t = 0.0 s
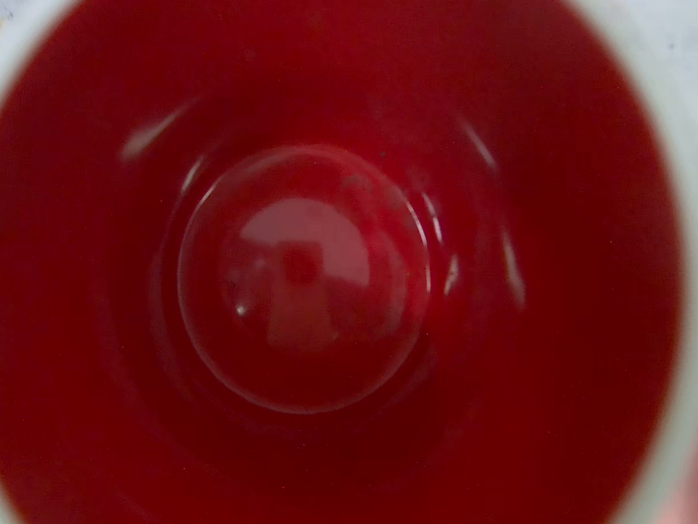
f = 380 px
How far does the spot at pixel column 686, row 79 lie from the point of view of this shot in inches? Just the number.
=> 8.4
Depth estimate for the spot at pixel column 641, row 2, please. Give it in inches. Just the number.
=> 8.6
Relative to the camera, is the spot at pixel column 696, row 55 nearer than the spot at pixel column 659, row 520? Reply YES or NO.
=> NO
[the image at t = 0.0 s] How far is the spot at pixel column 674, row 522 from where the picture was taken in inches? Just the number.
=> 7.4
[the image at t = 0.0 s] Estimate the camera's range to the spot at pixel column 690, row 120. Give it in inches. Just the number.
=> 8.4
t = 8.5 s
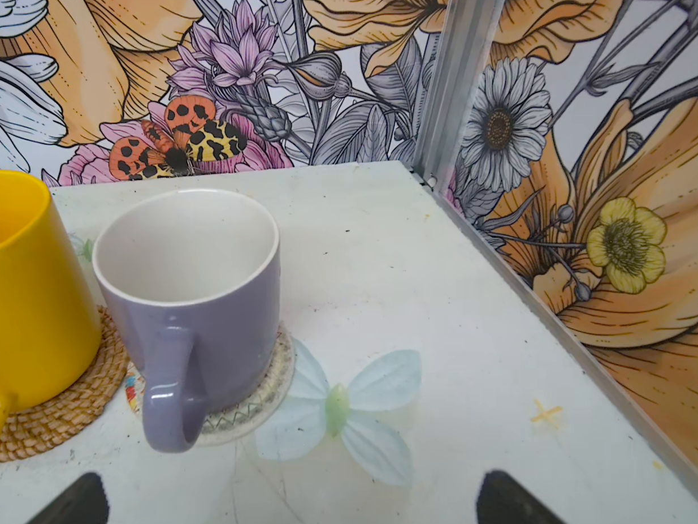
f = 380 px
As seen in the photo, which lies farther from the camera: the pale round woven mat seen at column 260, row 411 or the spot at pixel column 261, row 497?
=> pale round woven mat seen at column 260, row 411
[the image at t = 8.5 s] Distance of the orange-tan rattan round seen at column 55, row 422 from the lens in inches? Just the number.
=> 7.2
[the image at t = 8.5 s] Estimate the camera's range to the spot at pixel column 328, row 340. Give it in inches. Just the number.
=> 10.1
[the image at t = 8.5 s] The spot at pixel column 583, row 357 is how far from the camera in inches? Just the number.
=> 13.4
